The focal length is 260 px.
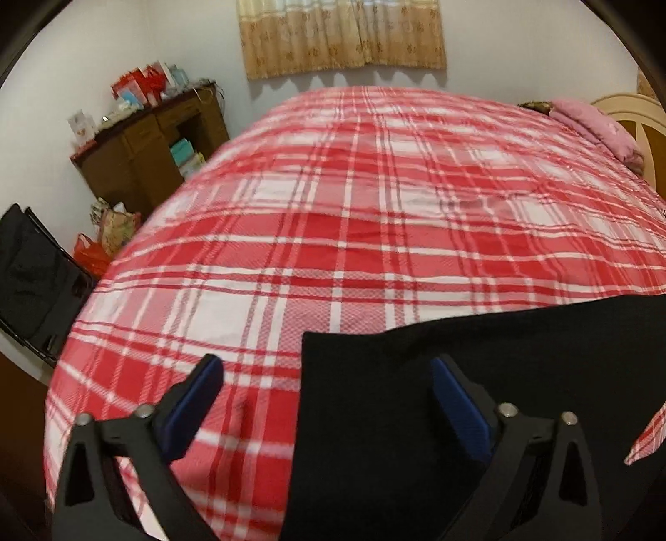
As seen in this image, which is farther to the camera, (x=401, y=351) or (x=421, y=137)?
(x=421, y=137)

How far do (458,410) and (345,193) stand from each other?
0.228 meters

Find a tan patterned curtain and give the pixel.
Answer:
[341,37]

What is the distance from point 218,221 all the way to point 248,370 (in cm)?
15.9

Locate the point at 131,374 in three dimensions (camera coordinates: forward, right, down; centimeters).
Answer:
(13.4, -13.8, 6.4)

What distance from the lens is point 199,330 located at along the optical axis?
157mm

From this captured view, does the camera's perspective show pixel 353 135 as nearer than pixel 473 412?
No

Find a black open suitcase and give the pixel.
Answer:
(33, 279)

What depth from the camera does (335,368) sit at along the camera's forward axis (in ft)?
0.445

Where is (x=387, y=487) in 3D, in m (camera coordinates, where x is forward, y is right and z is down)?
(0.089, 0.029, 0.095)

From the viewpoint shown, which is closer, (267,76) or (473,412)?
(473,412)

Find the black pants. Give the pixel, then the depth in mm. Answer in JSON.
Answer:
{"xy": [416, 416], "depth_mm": 112}

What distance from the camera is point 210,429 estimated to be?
11.6 cm

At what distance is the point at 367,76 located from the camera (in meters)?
1.419

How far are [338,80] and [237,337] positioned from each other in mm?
2068

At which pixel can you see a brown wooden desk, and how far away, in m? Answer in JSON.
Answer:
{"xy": [141, 153], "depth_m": 0.978}

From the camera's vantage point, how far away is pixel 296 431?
0.117 metres

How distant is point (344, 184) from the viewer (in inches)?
10.50

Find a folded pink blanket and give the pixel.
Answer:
(595, 124)

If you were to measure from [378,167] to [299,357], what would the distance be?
25.6 centimetres

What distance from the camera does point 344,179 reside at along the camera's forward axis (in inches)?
10.75

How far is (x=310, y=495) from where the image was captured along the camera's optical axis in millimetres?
90
